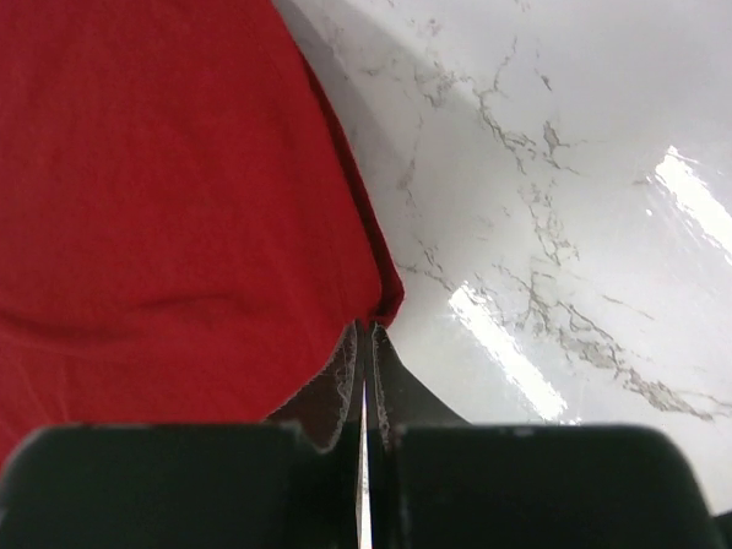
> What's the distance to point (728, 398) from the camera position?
19.1 centimeters
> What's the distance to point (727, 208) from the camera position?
17.4 centimeters
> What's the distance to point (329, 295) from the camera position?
26.7 centimeters
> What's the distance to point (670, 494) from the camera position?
3.1 centimeters
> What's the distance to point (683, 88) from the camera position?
17.1 centimeters
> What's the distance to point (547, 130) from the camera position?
19.5 centimeters
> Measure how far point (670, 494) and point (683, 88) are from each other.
18.9 centimeters
